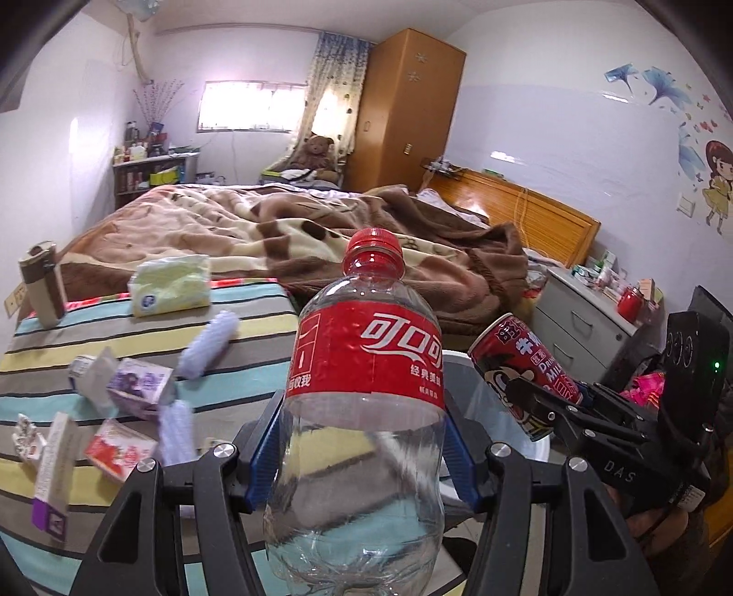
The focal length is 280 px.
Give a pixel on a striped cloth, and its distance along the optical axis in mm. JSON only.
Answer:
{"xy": [138, 330], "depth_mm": 311}

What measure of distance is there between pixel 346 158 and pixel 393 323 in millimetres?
2757

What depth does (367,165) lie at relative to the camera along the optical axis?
2.04 meters

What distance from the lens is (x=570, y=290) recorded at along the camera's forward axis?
765mm

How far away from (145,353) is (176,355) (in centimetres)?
4.8

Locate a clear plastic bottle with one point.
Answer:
(367,367)

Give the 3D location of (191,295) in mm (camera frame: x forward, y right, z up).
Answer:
(364, -257, 39)

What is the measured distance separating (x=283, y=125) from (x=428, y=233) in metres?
2.04

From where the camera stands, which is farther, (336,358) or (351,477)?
(336,358)

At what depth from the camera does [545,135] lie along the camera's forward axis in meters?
1.11

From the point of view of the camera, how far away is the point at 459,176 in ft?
5.57

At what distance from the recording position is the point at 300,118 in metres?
1.99

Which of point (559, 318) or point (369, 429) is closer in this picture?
point (369, 429)

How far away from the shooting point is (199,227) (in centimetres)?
77.5

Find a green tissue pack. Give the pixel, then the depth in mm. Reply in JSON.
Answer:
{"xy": [170, 284], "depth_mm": 355}

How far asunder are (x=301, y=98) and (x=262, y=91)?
381mm

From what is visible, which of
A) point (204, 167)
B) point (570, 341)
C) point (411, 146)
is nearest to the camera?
point (570, 341)

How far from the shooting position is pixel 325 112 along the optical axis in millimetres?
2044

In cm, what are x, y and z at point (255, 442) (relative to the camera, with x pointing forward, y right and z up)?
(8.1, -3.5, -3.9)

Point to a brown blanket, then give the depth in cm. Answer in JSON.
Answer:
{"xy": [321, 234], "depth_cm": 78.4}

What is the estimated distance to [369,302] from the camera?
107mm
